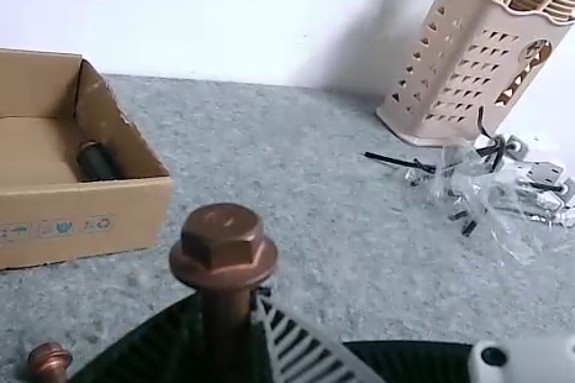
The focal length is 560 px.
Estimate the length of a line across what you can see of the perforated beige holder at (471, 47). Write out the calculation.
True span: about 12.9 cm
Edges: (415, 42), (519, 95)
Span in the image = sqrt((519 - 415)^2 + (95 - 42)^2) = 117 px
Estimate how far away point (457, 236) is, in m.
0.461
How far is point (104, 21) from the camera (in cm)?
46.6
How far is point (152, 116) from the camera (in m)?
0.459
